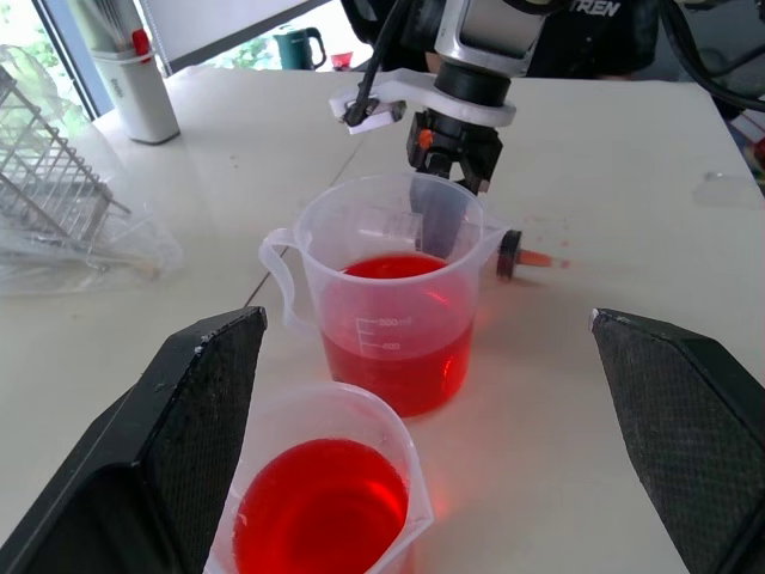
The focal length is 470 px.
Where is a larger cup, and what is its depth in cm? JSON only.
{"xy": [397, 335], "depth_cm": 22.4}
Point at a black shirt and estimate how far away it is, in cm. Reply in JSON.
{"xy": [593, 38], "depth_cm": 88.1}
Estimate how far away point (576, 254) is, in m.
0.36
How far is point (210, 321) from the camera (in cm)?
8.5
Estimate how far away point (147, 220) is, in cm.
40.4
